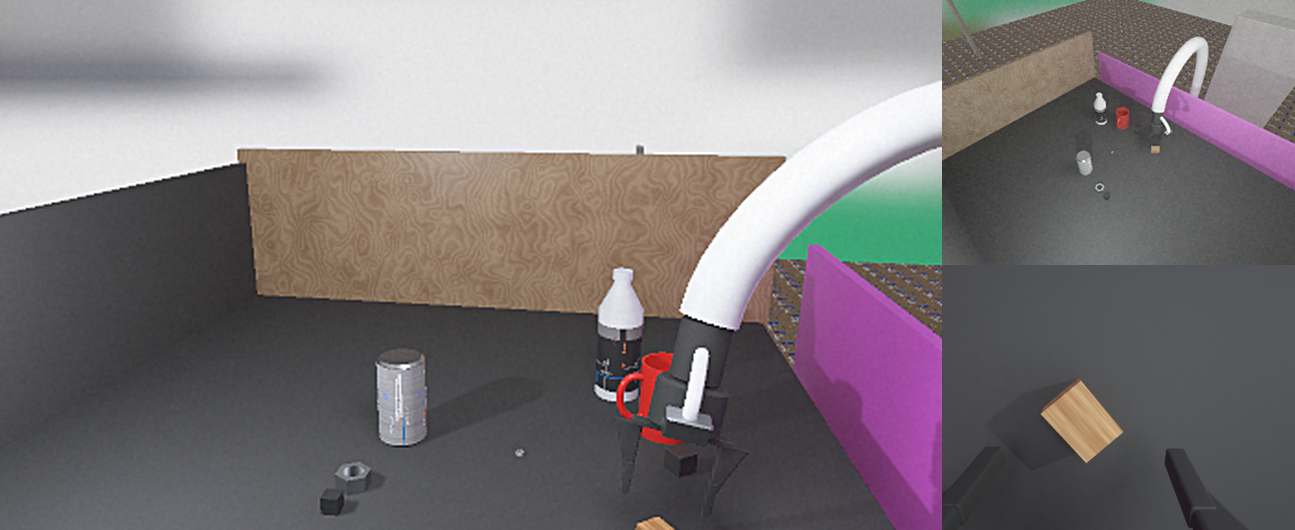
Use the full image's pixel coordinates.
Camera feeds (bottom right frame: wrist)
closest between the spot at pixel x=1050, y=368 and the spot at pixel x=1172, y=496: the spot at pixel x=1050, y=368
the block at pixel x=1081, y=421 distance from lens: 13.5 centimetres
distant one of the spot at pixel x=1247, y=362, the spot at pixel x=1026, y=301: the spot at pixel x=1247, y=362
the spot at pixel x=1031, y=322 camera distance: 13.8 centimetres
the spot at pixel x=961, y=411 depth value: 13.6 centimetres
